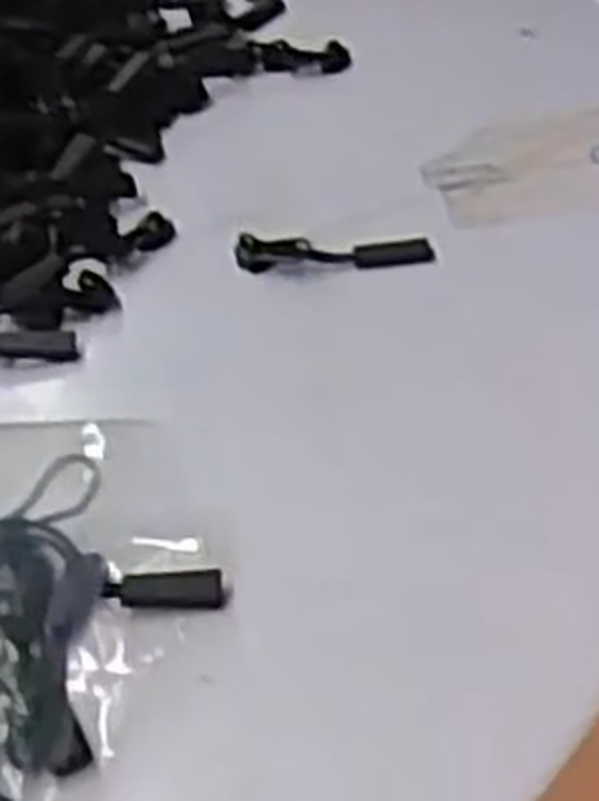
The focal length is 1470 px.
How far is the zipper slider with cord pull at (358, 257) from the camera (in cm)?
45.1
